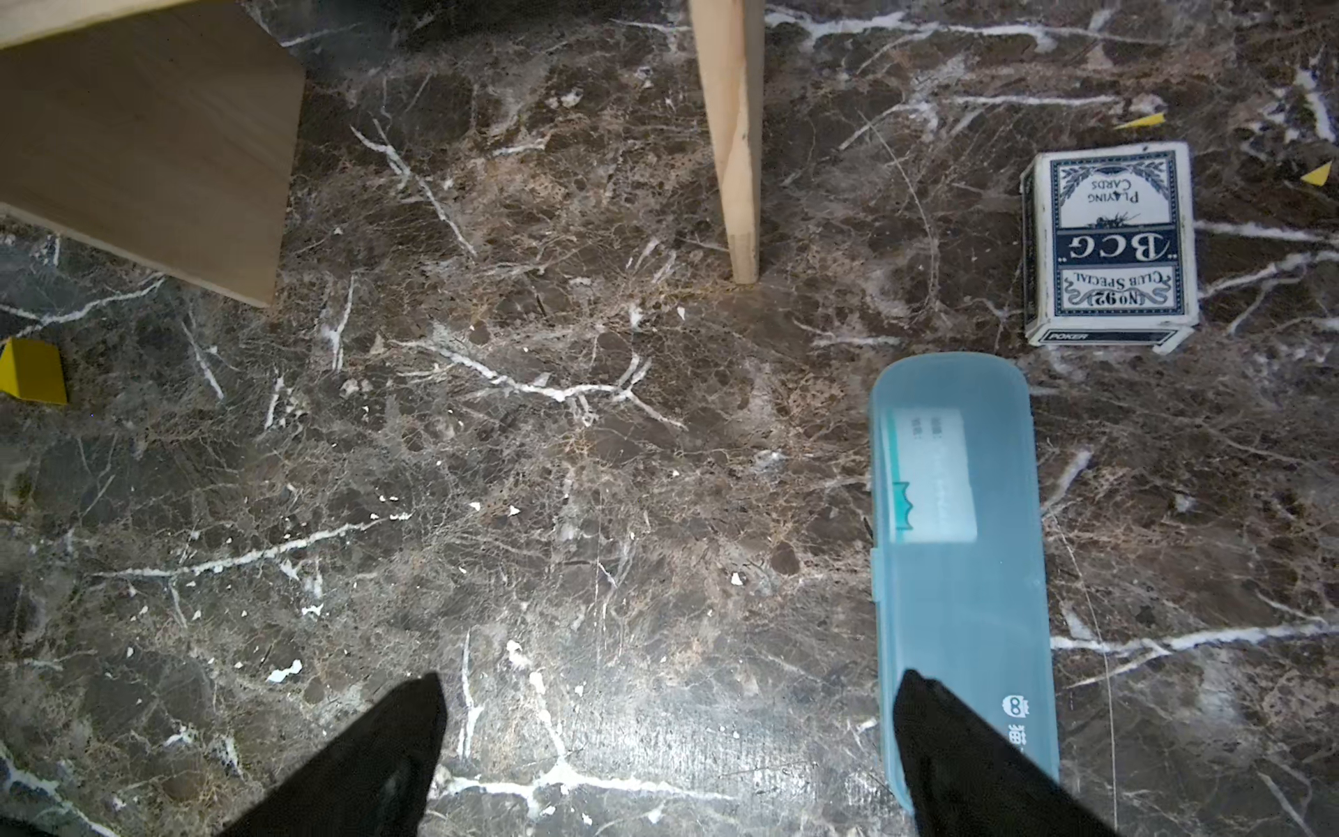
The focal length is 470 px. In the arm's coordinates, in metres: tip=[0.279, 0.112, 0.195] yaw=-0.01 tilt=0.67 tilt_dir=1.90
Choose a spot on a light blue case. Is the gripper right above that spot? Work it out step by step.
Light blue case: at (955, 552)
Going straight down, the gripper lands at: (747, 580)
Gap right in the image ≈ 0.104 m
Gap up in the image ≈ 0.018 m
Image right, in the arm's axes = (cos(yaw), sin(yaw)) = (cos(-0.01), sin(-0.01)) = (1.000, -0.010)
Image up, in the arm's axes = (-sin(yaw), cos(yaw)) = (0.010, 1.000)
Move = gap right × image right + gap up × image up = 0.104 × (1.000, -0.010) + 0.018 × (0.010, 1.000) = (0.104, 0.017) m
Goal = tip + move = (0.279, 0.112) + (0.104, 0.017) = (0.383, 0.129) m
Length of the move = √(0.104² + 0.017²) = 0.105 m
Lined up (within 0.02 m)? 0.105 ≥ 0.02, so no
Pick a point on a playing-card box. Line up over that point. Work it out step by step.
Playing-card box: at (1109, 246)
Going straight down, the gripper lands at: (747, 580)
Gap right in the image ≈ 0.186 m
Gap up in the image ≈ 0.161 m
Image right, in the arm's axes = (cos(yaw), sin(yaw)) = (cos(-0.01), sin(-0.01)) = (1.000, -0.010)
Image up, in the arm's axes = (-sin(yaw), cos(yaw)) = (0.010, 1.000)
Move = gap right × image right + gap up × image up = 0.186 × (1.000, -0.010) + 0.161 × (0.010, 1.000) = (0.188, 0.159) m
Goal = tip + move = (0.279, 0.112) + (0.188, 0.159) = (0.467, 0.271) m
Length of the move = √(0.188² + 0.159²) = 0.246 m
Lined up to begin with (within 0.02 m)? 0.246 ≥ 0.02, so no
